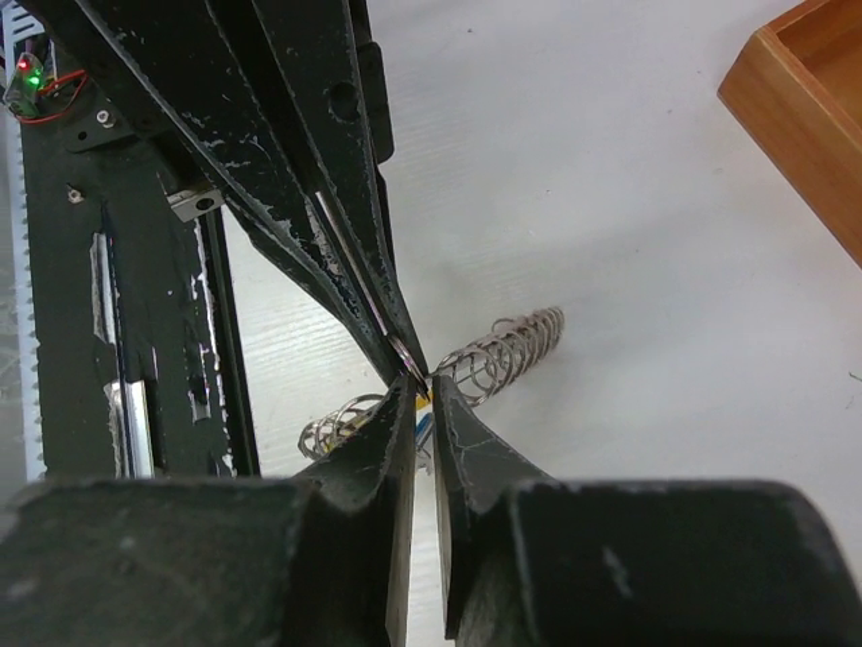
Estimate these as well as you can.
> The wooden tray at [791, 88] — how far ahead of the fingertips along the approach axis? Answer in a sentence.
The approach-axis offset between the TCP and the wooden tray is 154 mm.
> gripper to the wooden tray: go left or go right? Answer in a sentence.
Aligning the TCP with the wooden tray requires a shift to the right.
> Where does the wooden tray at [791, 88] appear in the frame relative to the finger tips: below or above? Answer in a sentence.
In the frame, the wooden tray at [791, 88] is above the finger tips.
